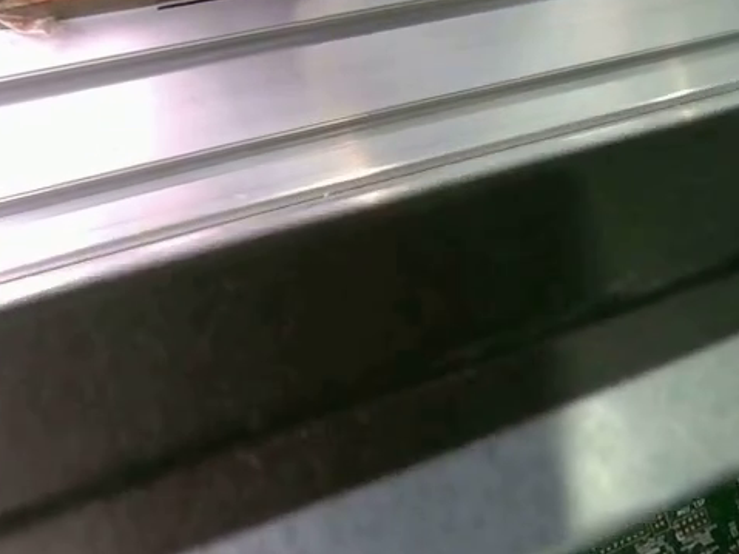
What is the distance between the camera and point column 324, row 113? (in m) 0.22 metres.
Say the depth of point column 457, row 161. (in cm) 22 centimetres.
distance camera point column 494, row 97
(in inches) 9 inches.
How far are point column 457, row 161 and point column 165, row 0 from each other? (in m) 0.12 metres.
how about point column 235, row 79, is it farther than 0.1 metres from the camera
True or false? True.
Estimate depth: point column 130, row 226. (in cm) 19 centimetres.
